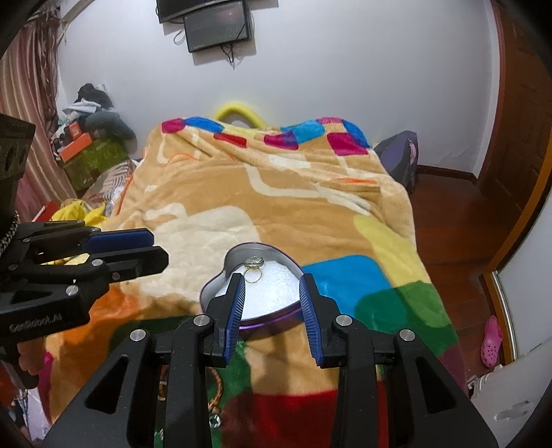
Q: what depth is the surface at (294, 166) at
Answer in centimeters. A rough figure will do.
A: roughly 54 centimeters
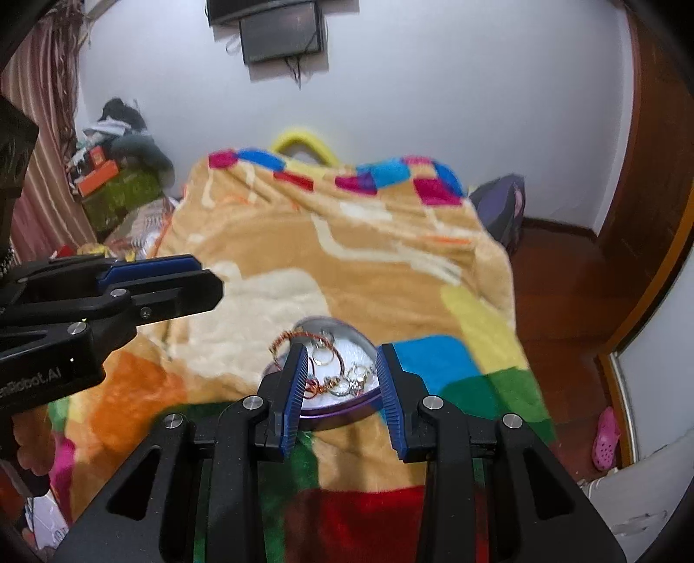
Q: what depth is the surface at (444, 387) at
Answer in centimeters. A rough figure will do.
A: roughly 21 centimeters
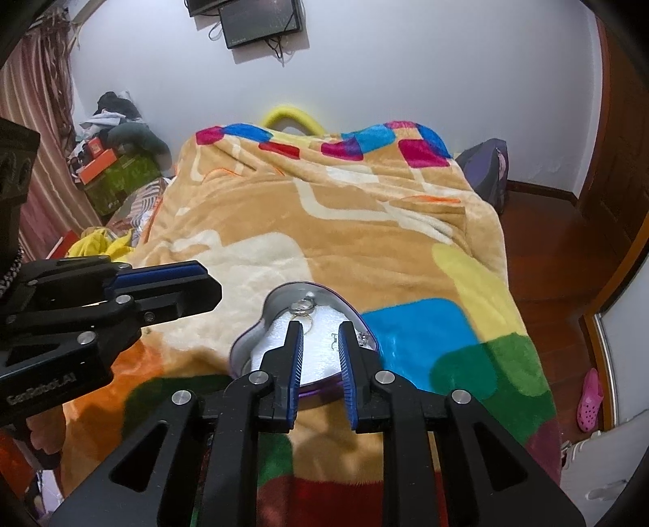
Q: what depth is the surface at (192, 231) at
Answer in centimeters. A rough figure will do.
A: roughly 33 centimeters
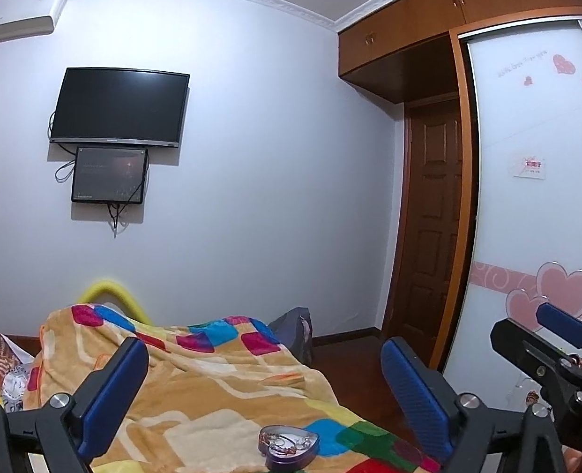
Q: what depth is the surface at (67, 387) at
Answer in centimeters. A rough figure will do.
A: roughly 45 centimeters
